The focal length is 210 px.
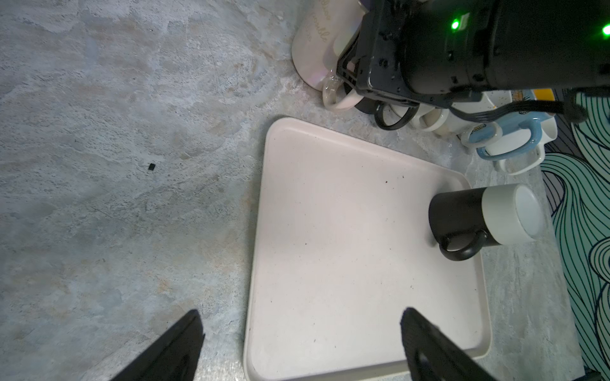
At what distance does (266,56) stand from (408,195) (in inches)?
10.79

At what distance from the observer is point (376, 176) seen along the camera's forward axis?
0.311 metres

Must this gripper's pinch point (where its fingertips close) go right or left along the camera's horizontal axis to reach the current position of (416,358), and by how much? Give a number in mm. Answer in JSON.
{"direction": "right", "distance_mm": 45}

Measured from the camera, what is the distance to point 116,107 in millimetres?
198

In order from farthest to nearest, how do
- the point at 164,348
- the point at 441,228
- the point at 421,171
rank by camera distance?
the point at 421,171 → the point at 441,228 → the point at 164,348

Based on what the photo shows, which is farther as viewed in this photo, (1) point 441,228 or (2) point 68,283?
(1) point 441,228

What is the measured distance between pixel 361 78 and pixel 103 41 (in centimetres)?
24.5

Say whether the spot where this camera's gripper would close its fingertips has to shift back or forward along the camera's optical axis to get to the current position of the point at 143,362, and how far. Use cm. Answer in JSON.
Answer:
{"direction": "back", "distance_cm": 2.9}

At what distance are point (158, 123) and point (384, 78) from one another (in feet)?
0.682

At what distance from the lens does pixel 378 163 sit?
31.7 cm

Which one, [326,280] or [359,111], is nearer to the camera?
[326,280]

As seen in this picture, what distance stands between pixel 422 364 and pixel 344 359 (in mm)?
193

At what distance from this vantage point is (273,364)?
0.206 metres

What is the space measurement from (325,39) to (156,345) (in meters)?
0.270

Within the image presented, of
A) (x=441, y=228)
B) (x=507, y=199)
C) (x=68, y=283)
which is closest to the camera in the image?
(x=68, y=283)

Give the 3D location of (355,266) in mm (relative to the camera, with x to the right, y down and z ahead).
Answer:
(68, 82, 267)

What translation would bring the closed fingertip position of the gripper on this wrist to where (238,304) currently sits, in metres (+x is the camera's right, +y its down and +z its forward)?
(-0.059, 0.047, 0.113)

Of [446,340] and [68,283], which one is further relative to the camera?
[68,283]

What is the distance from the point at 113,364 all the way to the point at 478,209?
412mm

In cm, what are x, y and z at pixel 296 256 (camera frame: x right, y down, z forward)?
(-0.5, 6.2, 23.7)

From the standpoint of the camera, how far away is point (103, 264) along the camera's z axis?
0.174 metres

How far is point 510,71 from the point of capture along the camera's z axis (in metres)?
0.110

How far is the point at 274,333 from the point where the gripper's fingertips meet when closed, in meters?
0.143

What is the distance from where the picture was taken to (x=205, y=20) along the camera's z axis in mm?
252

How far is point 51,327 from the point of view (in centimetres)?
15.5

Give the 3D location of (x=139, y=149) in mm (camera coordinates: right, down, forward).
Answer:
(-150, -41, 199)

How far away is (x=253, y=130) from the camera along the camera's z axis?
249 millimetres
